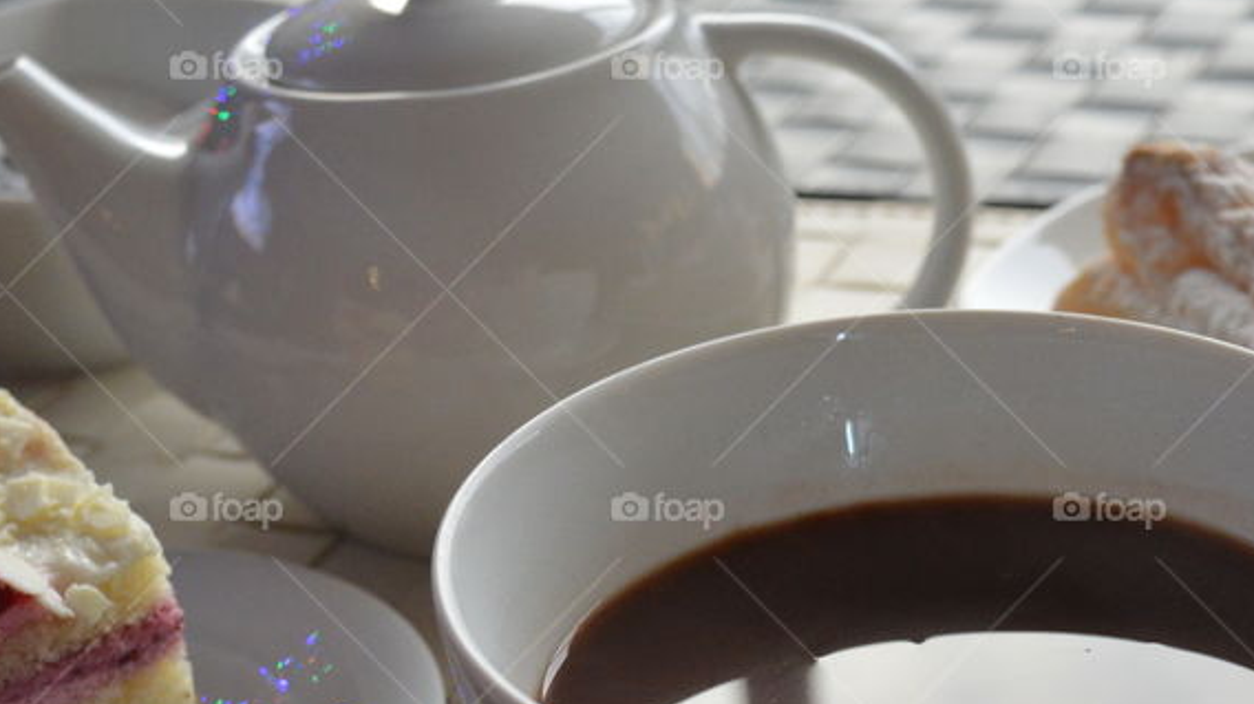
How far is the teapot lid at [449, 14] located from the white teapot at [449, 204]?
Answer: 0.038m
What's the z-distance of the teapot lid at [449, 14] from the camera?
Answer: 0.581m
What is the depth value of the white teapot at [449, 204]?
Answer: 0.569m
